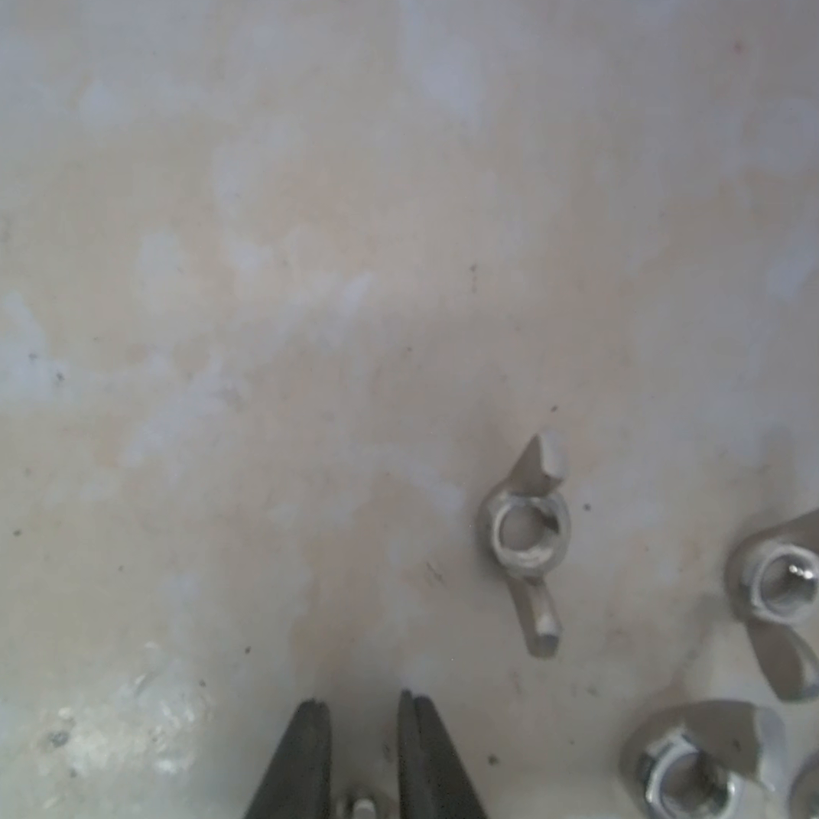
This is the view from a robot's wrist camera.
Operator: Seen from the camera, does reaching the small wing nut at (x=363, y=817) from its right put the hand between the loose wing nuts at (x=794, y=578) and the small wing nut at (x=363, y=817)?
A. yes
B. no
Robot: A. yes
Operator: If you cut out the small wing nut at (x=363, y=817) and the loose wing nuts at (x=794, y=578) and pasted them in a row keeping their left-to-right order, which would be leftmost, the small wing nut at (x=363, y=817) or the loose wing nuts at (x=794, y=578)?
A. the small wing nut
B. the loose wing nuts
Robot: A. the small wing nut
